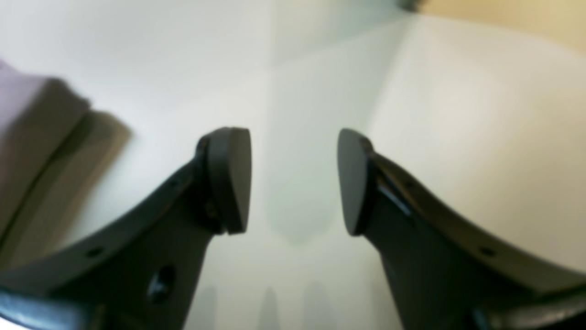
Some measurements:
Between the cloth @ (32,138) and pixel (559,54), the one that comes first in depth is the cloth @ (32,138).
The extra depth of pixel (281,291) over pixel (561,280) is 15.2 cm.
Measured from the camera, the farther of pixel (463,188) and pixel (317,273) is pixel (463,188).
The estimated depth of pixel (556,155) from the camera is 25.4 cm.
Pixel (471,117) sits 26.1 cm from the camera.
